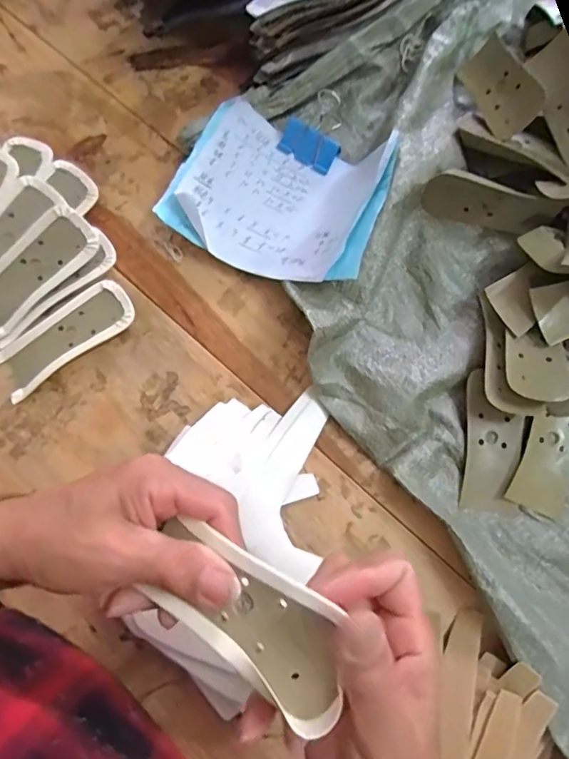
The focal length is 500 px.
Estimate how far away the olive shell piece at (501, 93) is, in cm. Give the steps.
Edges: (471, 58), (529, 124)
Actual size ≈ 7.6 cm
Apparent size = sqrt((529 - 471)^2 + (124 - 58)^2) = 88 px
Distance from the camera = focal length * actual size / apparent size = 500 * 7.6 / 88 = 43.2 cm
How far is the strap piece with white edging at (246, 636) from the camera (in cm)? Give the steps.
Edges: (162, 530), (342, 696)
Actual size ≈ 10.8 cm
Apparent size = sqrt((342 - 162)^2 + (696 - 530)^2) = 245 px
Distance from the camera = focal length * actual size / apparent size = 500 * 10.8 / 245 = 22.0 cm
